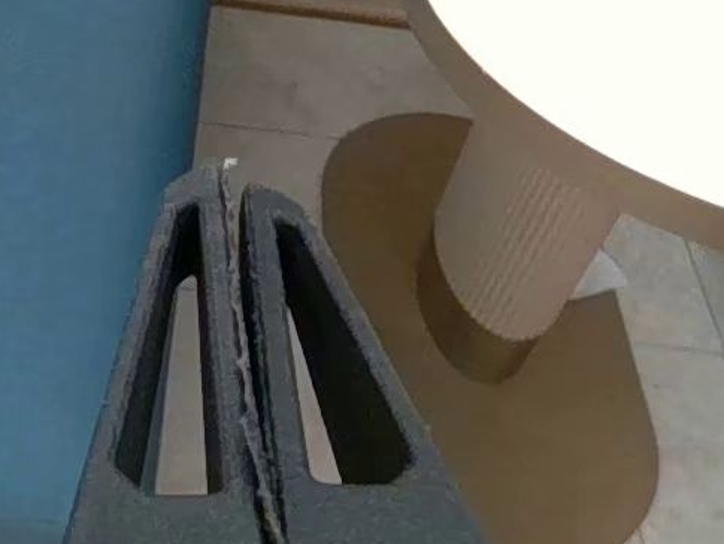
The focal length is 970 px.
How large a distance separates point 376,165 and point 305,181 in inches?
4.50

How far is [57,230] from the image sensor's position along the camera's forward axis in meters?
0.640

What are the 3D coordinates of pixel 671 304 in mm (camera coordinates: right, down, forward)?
(402, 41, 1448)

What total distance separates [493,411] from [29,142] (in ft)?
2.369

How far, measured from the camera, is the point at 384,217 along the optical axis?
4.595 feet

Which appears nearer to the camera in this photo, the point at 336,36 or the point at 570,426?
the point at 570,426

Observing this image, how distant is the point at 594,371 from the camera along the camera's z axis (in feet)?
4.312

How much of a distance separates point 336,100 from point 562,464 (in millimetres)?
656

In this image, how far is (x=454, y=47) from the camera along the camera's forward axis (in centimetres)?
41.8

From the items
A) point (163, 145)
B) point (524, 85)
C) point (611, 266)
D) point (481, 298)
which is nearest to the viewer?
point (524, 85)

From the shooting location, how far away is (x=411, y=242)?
4.519 ft

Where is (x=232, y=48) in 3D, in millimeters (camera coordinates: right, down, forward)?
(-216, -369, 1590)

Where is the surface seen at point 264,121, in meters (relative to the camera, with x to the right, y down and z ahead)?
(-0.151, -0.230, 1.485)

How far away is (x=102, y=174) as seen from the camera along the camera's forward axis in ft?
2.238

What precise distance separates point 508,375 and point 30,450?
0.818 m

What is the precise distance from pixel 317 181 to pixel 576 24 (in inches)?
39.20

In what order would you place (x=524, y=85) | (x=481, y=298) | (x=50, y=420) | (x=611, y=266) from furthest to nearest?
1. (x=611, y=266)
2. (x=481, y=298)
3. (x=50, y=420)
4. (x=524, y=85)

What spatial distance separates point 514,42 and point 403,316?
882 mm

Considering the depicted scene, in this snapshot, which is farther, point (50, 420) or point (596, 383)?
point (596, 383)

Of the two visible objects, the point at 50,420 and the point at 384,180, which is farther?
the point at 384,180

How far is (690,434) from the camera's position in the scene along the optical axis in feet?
4.299

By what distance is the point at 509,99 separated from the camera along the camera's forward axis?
40.2 cm

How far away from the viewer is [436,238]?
1.233m
